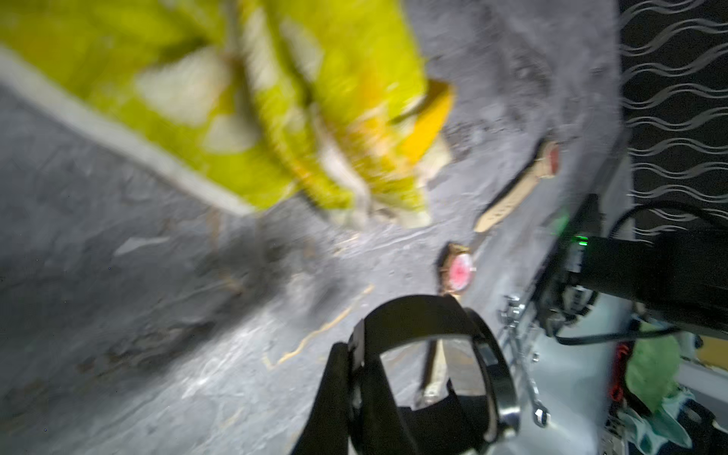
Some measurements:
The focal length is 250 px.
(1) Find the distance between the point at (602, 416) and the camera. Use a full sentence.
Solution: From where the picture was taken, the point at (602, 416) is about 50.8 centimetres away.
(2) Let me know the depth of the black watch near (413, 315). Use a full sentence.
Solution: The black watch near (413, 315) lies at roughly 8.8 centimetres from the camera.
(3) Where along the depth axis is the point at (555, 343), counting from the camera? Use a full sentence.
Solution: The z-distance from the camera to the point at (555, 343) is 33.2 centimetres.
(4) How long would a straight line from the point at (602, 416) to the black watch near (413, 315) be? Use a full sentence.
Solution: Taking depth into account, the point at (602, 416) and the black watch near (413, 315) are 71.7 centimetres apart.
(5) Which is nearer in depth, the point at (554, 19) or the point at (107, 377)? Use a full sentence.
Solution: Between the point at (554, 19) and the point at (107, 377), the lens is nearest to the point at (107, 377).
